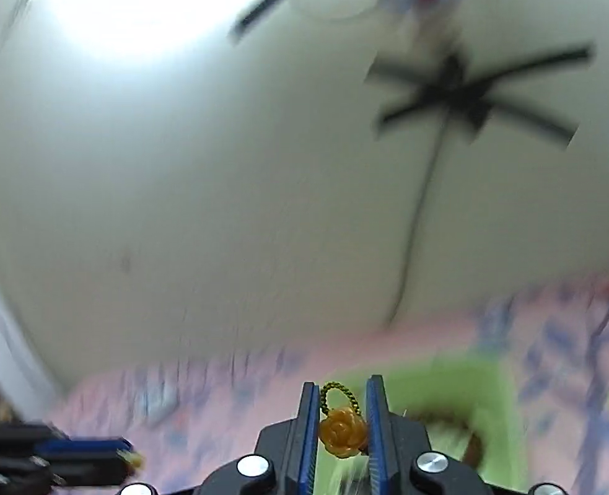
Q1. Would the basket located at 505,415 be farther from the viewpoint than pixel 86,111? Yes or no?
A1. no

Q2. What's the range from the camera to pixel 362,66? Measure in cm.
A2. It's about 34.2 cm away.

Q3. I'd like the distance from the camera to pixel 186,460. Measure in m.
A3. About 0.388 m.

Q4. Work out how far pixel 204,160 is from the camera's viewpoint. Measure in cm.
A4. I'd estimate 43.5 cm.

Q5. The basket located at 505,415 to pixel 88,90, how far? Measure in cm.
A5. roughly 60.0 cm

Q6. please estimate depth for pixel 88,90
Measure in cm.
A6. The depth is 44.2 cm.

